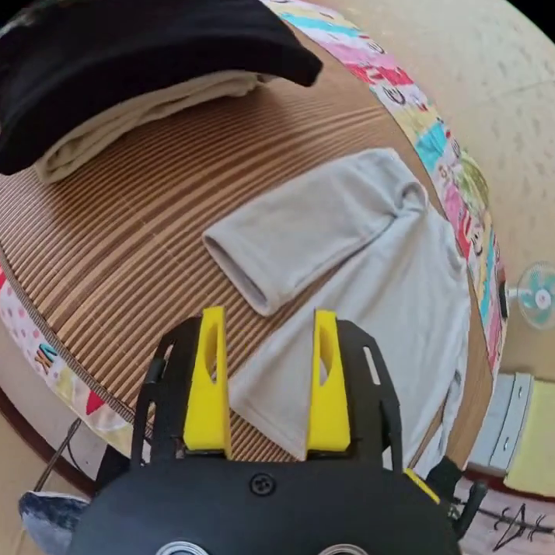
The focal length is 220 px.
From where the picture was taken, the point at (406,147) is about 0.53 m away.
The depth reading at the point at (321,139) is 0.36 m.
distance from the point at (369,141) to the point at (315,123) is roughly 0.16 m
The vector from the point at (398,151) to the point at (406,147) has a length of 0.08 m.
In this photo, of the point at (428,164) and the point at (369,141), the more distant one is the point at (428,164).
